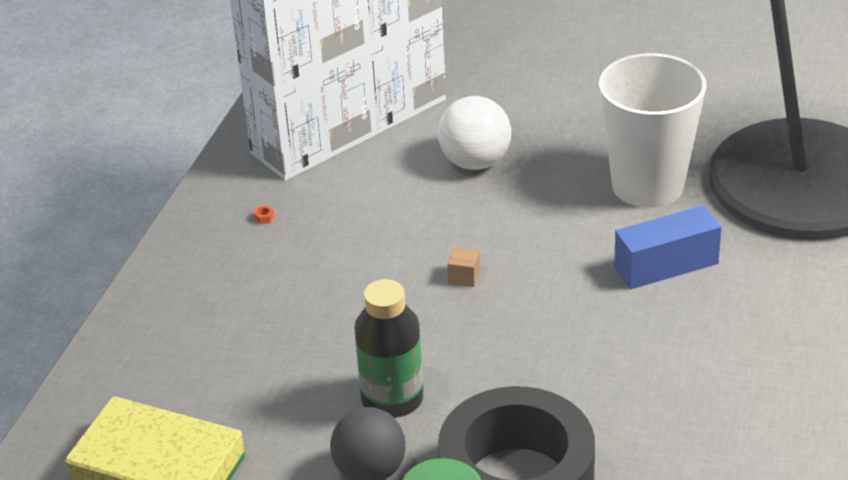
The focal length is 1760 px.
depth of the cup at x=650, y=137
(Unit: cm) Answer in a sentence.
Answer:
The cup at x=650, y=137 sits about 150cm away.
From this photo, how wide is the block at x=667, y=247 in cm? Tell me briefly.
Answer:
Somewhere near 5cm.
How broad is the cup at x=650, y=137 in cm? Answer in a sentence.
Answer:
My estimate is 8cm.
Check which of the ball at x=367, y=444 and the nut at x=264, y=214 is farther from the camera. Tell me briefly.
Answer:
the nut
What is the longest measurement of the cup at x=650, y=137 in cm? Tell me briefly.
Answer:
Estimated 13cm.
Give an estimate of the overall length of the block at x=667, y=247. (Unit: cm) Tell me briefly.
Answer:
Probably 9cm.
